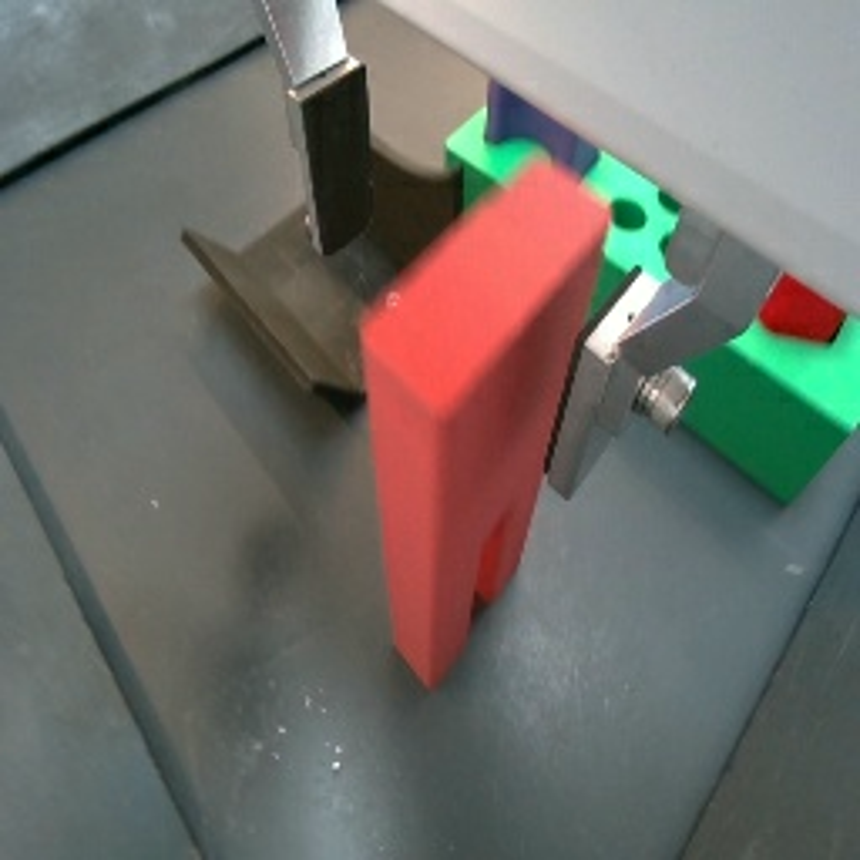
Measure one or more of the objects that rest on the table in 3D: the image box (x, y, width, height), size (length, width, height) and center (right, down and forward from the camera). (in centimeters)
- red block: [363, 165, 245, 520], [6.2, 2.7, 15.0], [1.3, 1.8, 17.6] cm

